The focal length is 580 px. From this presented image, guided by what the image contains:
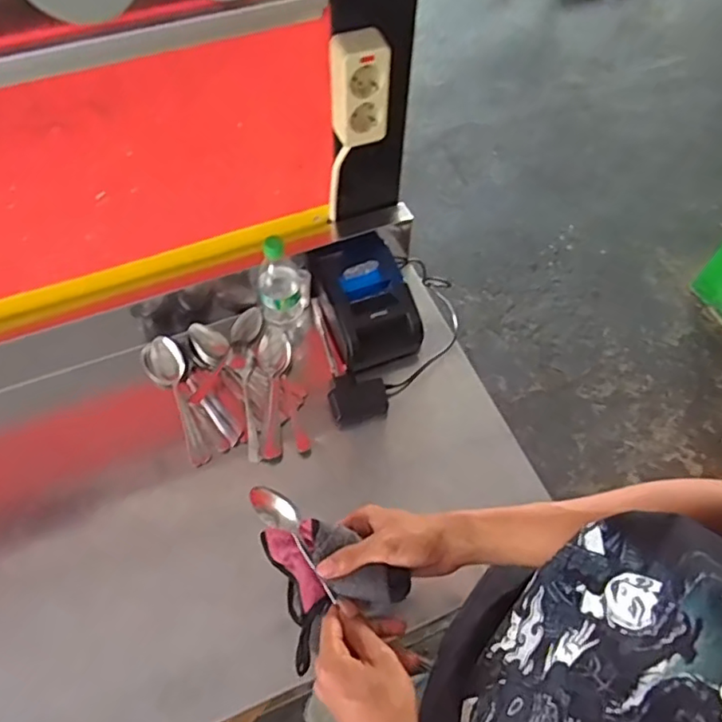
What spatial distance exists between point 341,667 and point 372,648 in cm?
2.9

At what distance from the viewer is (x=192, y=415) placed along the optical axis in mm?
759

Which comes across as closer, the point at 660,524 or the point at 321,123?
the point at 660,524

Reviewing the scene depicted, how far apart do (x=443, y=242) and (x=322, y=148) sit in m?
1.376

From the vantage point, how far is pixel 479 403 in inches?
30.56

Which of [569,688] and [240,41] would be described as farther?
[240,41]

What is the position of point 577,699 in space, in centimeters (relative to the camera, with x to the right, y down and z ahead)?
(13.0, 20.4, 35.4)

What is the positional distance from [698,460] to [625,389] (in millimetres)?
279

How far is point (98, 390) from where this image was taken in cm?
82.1

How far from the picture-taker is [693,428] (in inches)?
68.30

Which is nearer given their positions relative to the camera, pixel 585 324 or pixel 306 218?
pixel 306 218

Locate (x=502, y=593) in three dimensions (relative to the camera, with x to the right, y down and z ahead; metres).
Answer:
(0.135, 0.223, 0.562)

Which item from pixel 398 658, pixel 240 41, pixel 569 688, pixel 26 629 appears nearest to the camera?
pixel 569 688

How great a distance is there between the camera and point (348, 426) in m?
0.752

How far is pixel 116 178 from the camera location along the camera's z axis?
0.646m

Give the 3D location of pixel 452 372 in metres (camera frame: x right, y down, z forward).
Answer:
(0.124, 0.015, 0.789)

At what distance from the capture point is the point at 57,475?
799 mm

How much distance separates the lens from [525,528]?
51.0 cm

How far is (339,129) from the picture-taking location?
66.6 centimetres

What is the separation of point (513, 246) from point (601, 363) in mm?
539

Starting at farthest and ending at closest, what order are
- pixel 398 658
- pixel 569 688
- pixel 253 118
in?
pixel 253 118 → pixel 398 658 → pixel 569 688

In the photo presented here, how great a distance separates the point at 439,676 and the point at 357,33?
0.654 m

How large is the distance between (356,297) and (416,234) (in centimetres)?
130.7
